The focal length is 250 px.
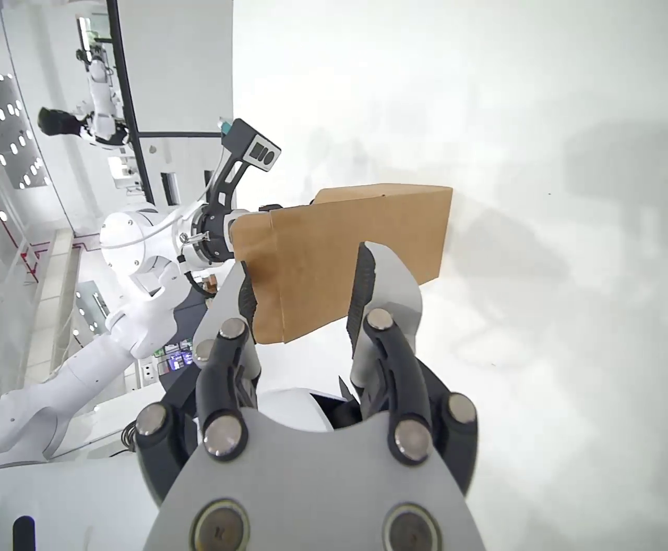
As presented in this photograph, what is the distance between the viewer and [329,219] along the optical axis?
0.421 ft

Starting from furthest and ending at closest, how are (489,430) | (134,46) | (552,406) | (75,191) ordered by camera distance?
1. (75,191)
2. (134,46)
3. (489,430)
4. (552,406)

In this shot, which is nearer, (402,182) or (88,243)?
(402,182)

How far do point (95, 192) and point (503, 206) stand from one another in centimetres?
660.6

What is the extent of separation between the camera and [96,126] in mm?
1574

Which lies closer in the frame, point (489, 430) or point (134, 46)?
point (489, 430)

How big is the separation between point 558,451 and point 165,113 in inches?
41.06

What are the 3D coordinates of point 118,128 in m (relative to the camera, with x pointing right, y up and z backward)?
(-1.332, 0.896, -1.591)

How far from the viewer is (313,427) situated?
471mm

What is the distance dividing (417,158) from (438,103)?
0.045 m

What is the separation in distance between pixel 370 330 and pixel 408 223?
12.6cm

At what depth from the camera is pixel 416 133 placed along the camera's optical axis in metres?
0.219

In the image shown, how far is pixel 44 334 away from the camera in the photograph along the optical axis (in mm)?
4118

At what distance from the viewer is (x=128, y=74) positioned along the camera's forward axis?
0.630 meters

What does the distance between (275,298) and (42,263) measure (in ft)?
22.058

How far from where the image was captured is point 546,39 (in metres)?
0.127

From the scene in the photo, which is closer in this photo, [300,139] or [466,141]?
[466,141]

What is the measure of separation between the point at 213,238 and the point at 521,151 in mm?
290

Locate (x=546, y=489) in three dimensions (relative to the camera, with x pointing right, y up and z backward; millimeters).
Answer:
(187, -186, -178)

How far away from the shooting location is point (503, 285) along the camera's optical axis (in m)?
0.184

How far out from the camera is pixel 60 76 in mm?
4292

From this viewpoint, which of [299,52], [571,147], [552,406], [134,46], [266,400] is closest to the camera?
[571,147]

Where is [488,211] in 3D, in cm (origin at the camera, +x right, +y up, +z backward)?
(12.6, 4.0, -18.3)
